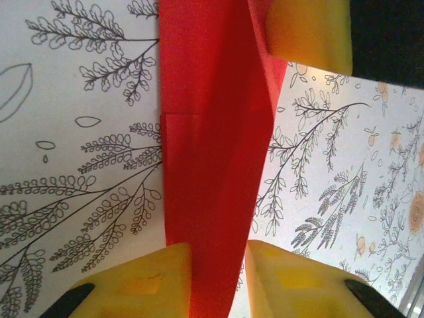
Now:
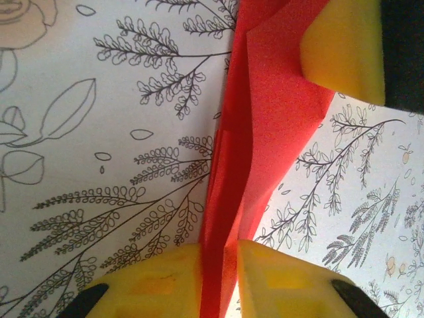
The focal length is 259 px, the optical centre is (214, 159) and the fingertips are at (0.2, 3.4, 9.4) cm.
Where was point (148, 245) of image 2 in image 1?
[103, 235]
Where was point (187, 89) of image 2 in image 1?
[135, 74]
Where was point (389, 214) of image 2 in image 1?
[357, 196]
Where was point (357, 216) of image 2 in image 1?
[325, 199]
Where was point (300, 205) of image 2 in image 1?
[265, 190]
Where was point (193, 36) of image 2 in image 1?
[140, 19]
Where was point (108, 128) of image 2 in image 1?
[50, 115]
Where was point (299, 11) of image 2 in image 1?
out of view
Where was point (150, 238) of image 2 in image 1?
[104, 228]
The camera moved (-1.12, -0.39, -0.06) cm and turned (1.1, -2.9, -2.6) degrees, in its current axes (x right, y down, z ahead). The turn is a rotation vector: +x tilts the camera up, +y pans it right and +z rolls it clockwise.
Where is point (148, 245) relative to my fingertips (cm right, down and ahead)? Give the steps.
Same point in image 1: (103, 235)
Lens distortion: small
Without the rotation = (103, 235) rotated by (-1.1, 2.9, 2.6) degrees = (114, 234)
Shift in x = 114 - 148 = -34 px
Pixels from centre = 114 - 214 = -100 px
Depth = (focal length × move right - pixels from centre × move ahead) / shift = (259 × (-1.12) - (-100) × (-0.06)) / (-34) = (-290.08 - 6) / (-34) = -296.08 / (-34) = 8.7 cm
Right of the camera = (x - centre x) × depth / focal length = (148 - 214) × 8.7 / 259 = -2.2 cm
Down from the camera = (y - centre y) × depth / focal length = (245 - 159) × 8.7 / 259 = 2.9 cm
Offset = (right, down, depth) - fingertips = (-2.2, 2.9, 8.7) - (0.2, 3.4, 9.4) = (-2.4, -0.5, -0.7) cm
Between the fingers? maybe
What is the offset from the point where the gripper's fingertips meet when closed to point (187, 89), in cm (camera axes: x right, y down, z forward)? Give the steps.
Same point in image 1: (135, 74)
Lens distortion: small
Without the rotation = (135, 74) rotated by (-1.1, 2.9, 2.6) degrees = (153, 77)
Shift in x = 153 - 187 = -34 px
Pixels from centre = 153 - 214 = -61 px
Depth = (focal length × move right - pixels from centre × move ahead) / shift = (259 × (-1.12) - (-61) × (-0.06)) / (-34) = (-290.08 - 3.66) / (-34) = -293.74 / (-34) = 8.6 cm
Right of the camera = (x - centre x) × depth / focal length = (187 - 214) × 8.6 / 259 = -0.9 cm
Down from the camera = (y - centre y) × depth / focal length = (89 - 159) × 8.6 / 259 = -2.3 cm
Offset = (right, down, depth) - fingertips = (-0.9, -2.3, 8.6) - (0.2, 3.4, 9.4) = (-1.1, -5.7, -0.8) cm
Between the fingers? no
